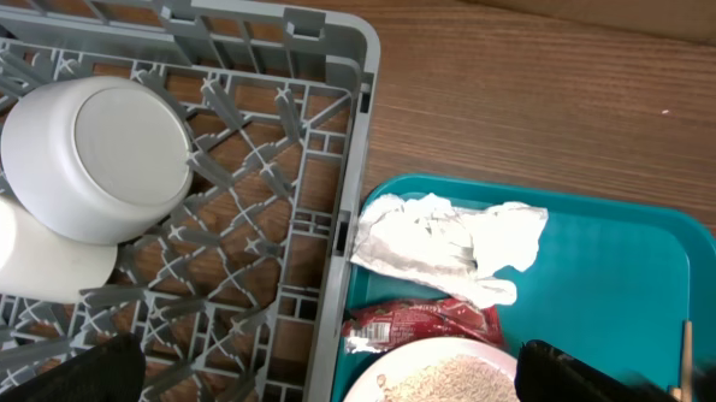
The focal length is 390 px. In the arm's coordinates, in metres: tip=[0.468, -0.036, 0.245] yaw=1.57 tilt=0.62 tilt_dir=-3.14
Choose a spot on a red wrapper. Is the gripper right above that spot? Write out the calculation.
Red wrapper: pixel (385, 325)
Where the gripper would land: (331, 310)
Error right in the picture ≈ 0.044 m
Error up in the picture ≈ -0.017 m
Picture right, in the arm's axes = (cos(yaw), sin(yaw)) = (cos(1.57), sin(1.57)) = (0.001, 1.000)
Picture up, in the arm's axes = (-sin(yaw), cos(yaw)) = (-1.000, 0.001)
Move = error right · picture right + error up · picture up = 0.044 · (0.001, 1.000) + (-0.017) · (-1.000, 0.001) = (0.017, 0.044) m
Target = tip + move = (0.468, -0.036) + (0.017, 0.044) = (0.485, 0.008) m
Length of the move = √(0.017² + 0.044²) = 0.047 m
Lined up (within 0.02 m)? 0.047 ≥ 0.02, so no
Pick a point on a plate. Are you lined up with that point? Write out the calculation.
Plate: pixel (418, 355)
Where the gripper would land: (331, 310)
Error right in the picture ≈ 0.070 m
Error up in the picture ≈ -0.041 m
Picture right, in the arm's axes = (cos(yaw), sin(yaw)) = (cos(1.57), sin(1.57)) = (0.001, 1.000)
Picture up, in the arm's axes = (-sin(yaw), cos(yaw)) = (-1.000, 0.001)
Move = error right · picture right + error up · picture up = 0.070 · (0.001, 1.000) + (-0.041) · (-1.000, 0.001) = (0.041, 0.070) m
Target = tip + move = (0.468, -0.036) + (0.041, 0.070) = (0.509, 0.034) m
Length of the move = √(0.041² + 0.070²) = 0.081 m
Lined up (within 0.02 m)? 0.081 ≥ 0.02, so no
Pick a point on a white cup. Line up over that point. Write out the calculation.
White cup: pixel (94, 134)
Where the gripper would land: (331, 310)
Error right in the picture ≈ -0.145 m
Error up in the picture ≈ 0.105 m
Picture right, in the arm's axes = (cos(yaw), sin(yaw)) = (cos(1.57), sin(1.57)) = (0.001, 1.000)
Picture up, in the arm's axes = (-sin(yaw), cos(yaw)) = (-1.000, 0.001)
Move = error right · picture right + error up · picture up = -0.145 · (0.001, 1.000) + 0.105 · (-1.000, 0.001) = (-0.105, -0.145) m
Target = tip + move = (0.468, -0.036) + (-0.105, -0.145) = (0.363, -0.181) m
Length of the move = √((-0.105)² + (-0.145)²) = 0.179 m
Lined up to begin with (within 0.02 m)? 0.179 ≥ 0.02, so no
